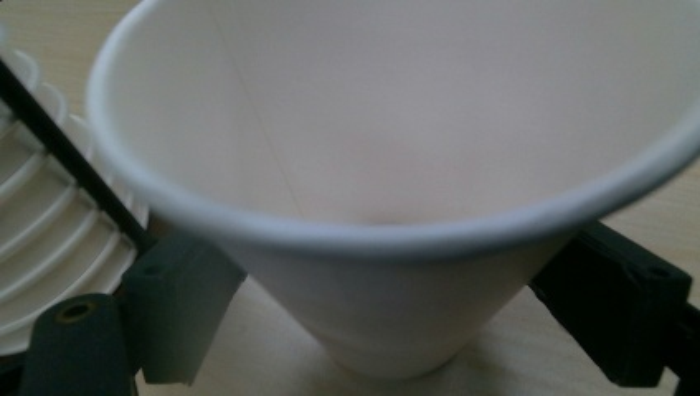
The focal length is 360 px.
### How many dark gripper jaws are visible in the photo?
Two

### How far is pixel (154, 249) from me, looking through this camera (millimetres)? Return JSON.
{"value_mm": 73}

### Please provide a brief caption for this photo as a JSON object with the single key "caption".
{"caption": "A white cup between dark gripper jaws above a pale surface, with ridged white items at the left."}

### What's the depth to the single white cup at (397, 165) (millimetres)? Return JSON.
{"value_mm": 125}

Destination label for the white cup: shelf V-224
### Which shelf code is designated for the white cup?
V-224

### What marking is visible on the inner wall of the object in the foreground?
A thin, straight seam line

